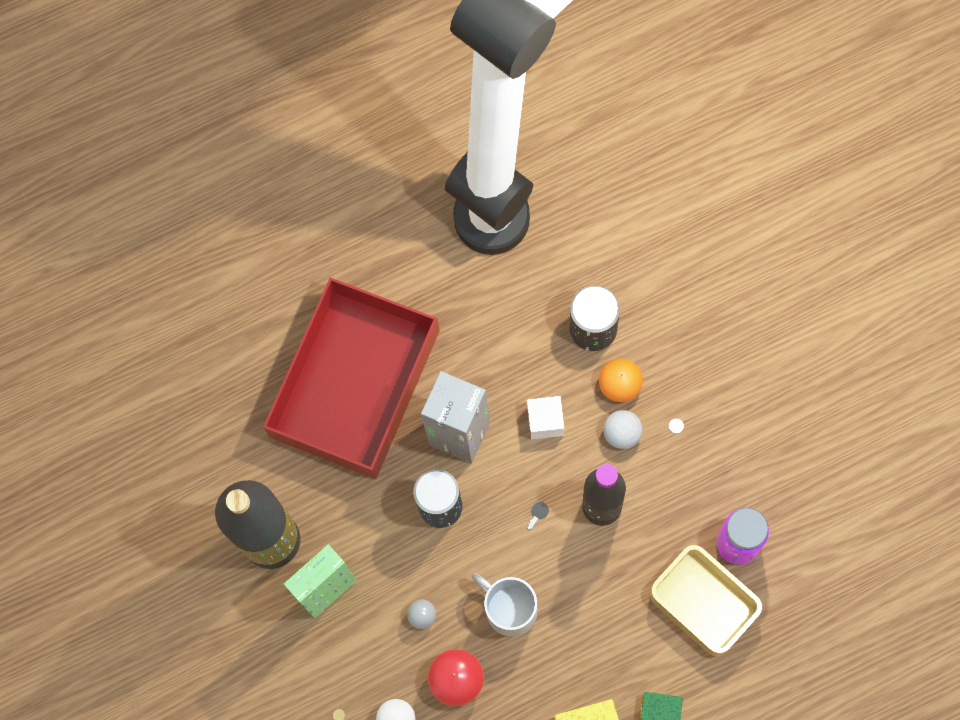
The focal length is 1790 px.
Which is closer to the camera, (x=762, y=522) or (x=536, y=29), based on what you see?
(x=536, y=29)

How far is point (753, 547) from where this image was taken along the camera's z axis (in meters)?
2.545

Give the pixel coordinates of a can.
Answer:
(438, 498)

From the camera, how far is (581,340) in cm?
272.7

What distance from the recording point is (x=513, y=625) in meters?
2.656

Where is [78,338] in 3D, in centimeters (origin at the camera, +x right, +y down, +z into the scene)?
(-62.8, -3.4, 280.5)

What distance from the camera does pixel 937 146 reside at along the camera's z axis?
2837 mm

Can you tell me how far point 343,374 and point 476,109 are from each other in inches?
21.32

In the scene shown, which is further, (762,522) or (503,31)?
(762,522)

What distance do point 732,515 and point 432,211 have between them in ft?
2.268

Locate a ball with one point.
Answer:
[421, 614]

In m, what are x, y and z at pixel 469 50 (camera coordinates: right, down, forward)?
(-0.017, -0.502, 2.911)

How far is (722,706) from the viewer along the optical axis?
2.617m

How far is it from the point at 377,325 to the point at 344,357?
0.072 meters

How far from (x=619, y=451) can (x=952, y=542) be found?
512 mm

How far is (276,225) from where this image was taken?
2.843m

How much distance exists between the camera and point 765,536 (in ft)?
8.357

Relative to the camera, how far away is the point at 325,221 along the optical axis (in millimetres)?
2842

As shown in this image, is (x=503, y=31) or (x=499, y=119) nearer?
(x=503, y=31)
